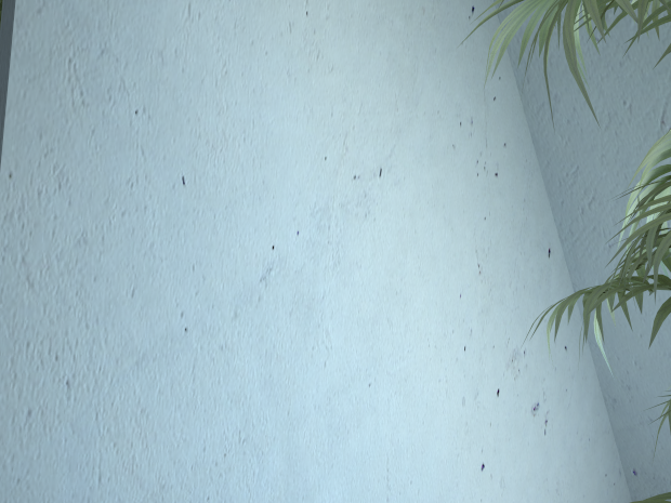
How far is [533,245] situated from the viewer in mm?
2207

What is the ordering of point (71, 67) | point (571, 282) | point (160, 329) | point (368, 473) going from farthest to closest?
point (571, 282) > point (368, 473) > point (160, 329) > point (71, 67)

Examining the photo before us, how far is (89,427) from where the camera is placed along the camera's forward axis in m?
1.35

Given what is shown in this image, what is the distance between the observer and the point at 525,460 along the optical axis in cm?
222

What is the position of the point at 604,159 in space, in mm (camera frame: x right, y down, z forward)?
(595, -203, 2092)

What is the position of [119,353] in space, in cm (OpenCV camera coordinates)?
(-31, 14, 139)

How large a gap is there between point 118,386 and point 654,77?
47.9 inches

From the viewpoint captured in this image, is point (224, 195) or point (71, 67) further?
point (224, 195)

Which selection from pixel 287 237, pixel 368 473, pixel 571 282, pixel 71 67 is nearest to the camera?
pixel 71 67

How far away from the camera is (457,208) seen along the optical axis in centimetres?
198

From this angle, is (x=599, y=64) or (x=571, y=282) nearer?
(x=599, y=64)

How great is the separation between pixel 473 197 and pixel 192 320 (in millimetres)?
775

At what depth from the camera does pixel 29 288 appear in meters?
1.28

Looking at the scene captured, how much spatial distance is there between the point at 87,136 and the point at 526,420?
1.31 meters

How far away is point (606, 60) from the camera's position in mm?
1953

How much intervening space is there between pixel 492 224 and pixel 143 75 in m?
0.94

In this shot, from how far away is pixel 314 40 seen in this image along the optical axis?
1.65 m

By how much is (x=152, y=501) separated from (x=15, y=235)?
1.48 feet

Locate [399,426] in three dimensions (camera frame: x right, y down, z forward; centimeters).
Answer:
(13, 34, 187)

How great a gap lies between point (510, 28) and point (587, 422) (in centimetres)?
159

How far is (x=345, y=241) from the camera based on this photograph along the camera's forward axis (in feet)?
5.67

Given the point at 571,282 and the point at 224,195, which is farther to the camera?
the point at 571,282

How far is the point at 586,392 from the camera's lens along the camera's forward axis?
2.43 metres
